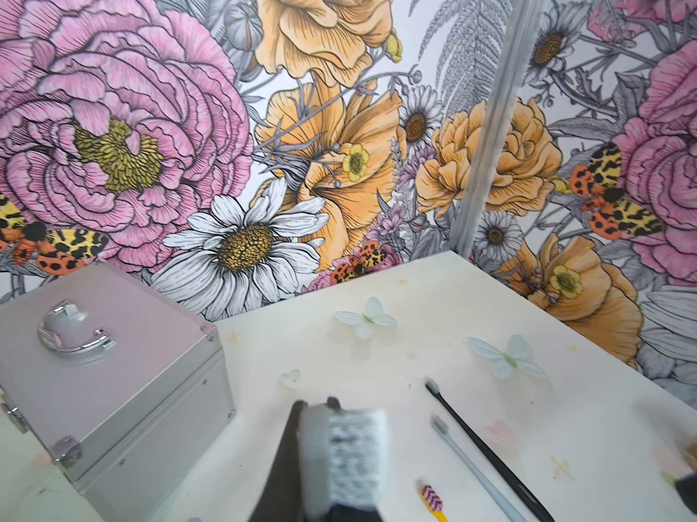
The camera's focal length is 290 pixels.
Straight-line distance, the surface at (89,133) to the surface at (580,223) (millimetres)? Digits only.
822
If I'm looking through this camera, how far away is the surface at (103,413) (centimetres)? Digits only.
23.0
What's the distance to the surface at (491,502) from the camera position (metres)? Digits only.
0.361
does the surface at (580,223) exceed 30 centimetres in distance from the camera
yep
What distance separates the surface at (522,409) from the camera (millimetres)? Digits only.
461
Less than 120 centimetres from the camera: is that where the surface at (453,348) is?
yep
